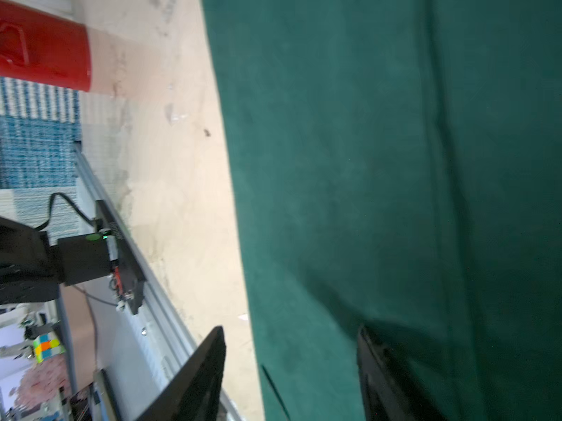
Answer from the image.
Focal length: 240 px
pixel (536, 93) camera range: 57 millimetres.
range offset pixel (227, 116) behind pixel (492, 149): 82 millimetres.
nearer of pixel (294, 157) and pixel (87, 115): Pixel (294, 157).
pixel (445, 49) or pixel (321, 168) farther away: Pixel (321, 168).
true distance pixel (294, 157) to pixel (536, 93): 80 millimetres.
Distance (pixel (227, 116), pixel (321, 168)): 77 millimetres.
